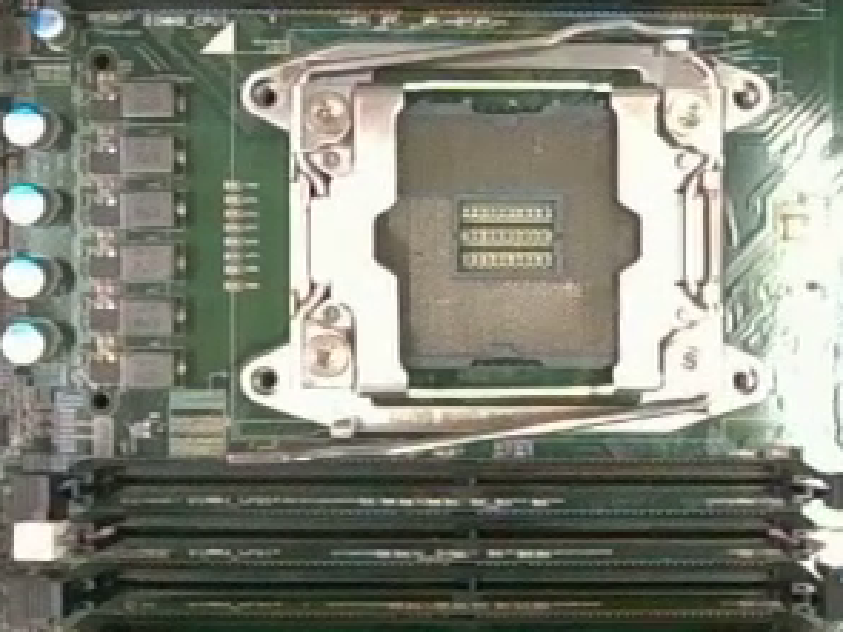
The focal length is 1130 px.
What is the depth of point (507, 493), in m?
0.220
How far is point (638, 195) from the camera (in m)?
0.217
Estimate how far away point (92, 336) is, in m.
0.221
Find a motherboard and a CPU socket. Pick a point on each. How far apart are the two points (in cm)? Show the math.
Motherboard: pixel (375, 230), depth ≈ 21.8 cm
CPU socket: pixel (510, 238), depth ≈ 22.0 cm
Offset in the image plane ≈ 2.6 cm
Depth offset = 22.0 - 21.8 = 0.2 cm
Total distance = √(offset in the image plane² + depth offset²) = √(2.6² + 0.2²) = 2.6 cm
